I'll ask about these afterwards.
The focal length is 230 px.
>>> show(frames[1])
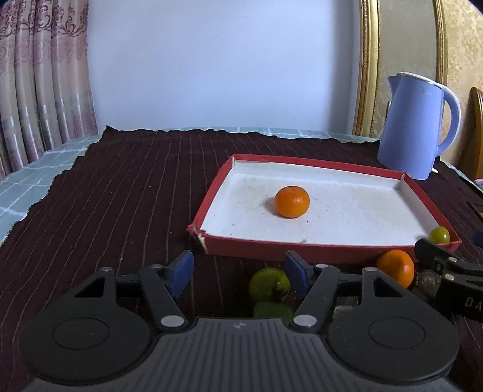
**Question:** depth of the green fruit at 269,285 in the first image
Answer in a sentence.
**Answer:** The green fruit at 269,285 in the first image sits 164 millimeters from the camera.

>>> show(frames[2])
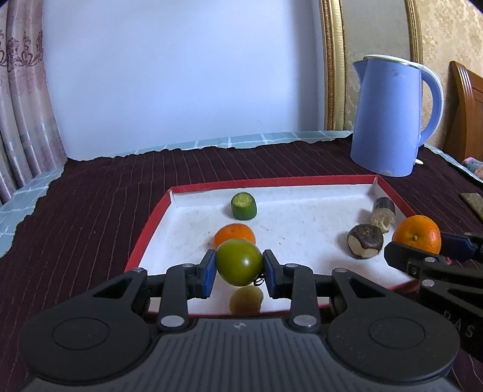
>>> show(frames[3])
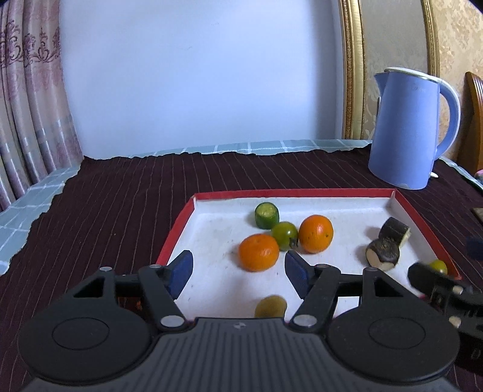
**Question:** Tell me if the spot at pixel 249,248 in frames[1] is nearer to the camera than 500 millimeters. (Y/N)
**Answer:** Y.

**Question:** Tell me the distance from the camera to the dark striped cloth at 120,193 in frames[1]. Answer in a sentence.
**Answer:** In camera coordinates, the dark striped cloth at 120,193 in frames[1] has a depth of 326 millimeters.

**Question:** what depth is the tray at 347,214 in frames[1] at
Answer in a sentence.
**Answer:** Measured from the camera, the tray at 347,214 in frames[1] is 283 millimeters away.

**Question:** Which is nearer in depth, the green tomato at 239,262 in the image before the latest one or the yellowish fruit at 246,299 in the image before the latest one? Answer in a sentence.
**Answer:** The green tomato at 239,262 in the image before the latest one and the yellowish fruit at 246,299 in the image before the latest one differ in depth, and the closer of them is the green tomato.

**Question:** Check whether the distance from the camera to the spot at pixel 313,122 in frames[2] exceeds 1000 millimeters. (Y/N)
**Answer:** N.

